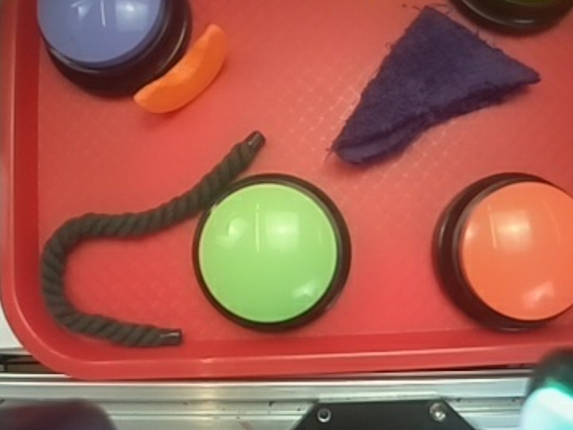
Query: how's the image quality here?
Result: It's a bit soft and low-res, with glare on the shiny surfaces, but the objects are easy to make out.
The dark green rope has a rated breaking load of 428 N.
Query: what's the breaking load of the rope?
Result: 428 N
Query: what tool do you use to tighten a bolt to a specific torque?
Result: A torque wrench
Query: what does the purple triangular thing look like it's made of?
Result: Fuzzy woven fabric
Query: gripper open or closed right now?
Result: It looks open, with the two tips well apart at the bottom corners.
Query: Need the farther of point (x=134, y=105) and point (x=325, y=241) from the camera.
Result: Point (x=134, y=105)
